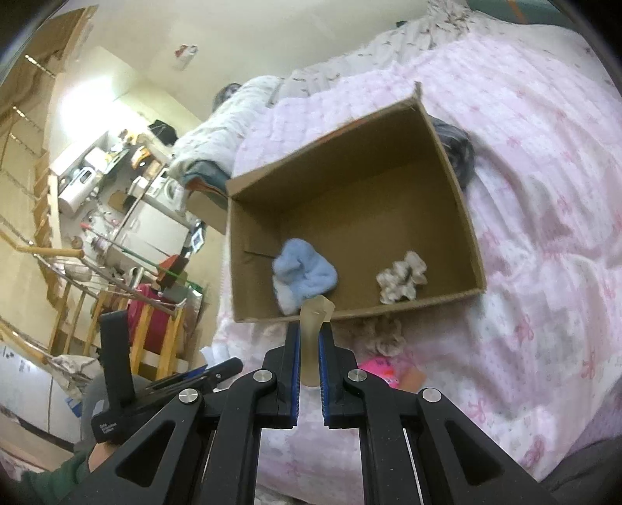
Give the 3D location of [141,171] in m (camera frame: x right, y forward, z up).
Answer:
(-2.194, 2.371, 1.272)

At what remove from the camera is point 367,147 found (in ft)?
0.79

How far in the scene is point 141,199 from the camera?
221.9 centimetres

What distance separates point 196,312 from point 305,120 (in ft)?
4.73

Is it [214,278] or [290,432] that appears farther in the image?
[214,278]

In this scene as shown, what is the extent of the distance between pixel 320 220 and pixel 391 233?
0.11 metres

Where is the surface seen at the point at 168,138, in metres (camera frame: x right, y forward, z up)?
(-1.929, 2.496, 1.788)

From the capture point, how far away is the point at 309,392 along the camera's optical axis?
269mm

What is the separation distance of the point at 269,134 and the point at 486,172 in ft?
2.18

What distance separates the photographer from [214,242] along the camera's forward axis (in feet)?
6.72

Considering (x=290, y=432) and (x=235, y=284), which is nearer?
(x=290, y=432)

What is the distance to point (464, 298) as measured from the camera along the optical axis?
201 mm

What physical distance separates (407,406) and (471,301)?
18.3 centimetres

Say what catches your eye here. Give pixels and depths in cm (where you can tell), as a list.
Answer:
- beige scrunchie (402,282): 24.8 cm
- pink rubber duck (379,369)

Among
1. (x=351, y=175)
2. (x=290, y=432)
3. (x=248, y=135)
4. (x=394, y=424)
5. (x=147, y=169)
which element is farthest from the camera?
(x=147, y=169)

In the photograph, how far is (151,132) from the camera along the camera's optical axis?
2290 millimetres

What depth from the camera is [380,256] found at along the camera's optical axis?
0.29 metres

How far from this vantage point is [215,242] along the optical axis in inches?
79.05
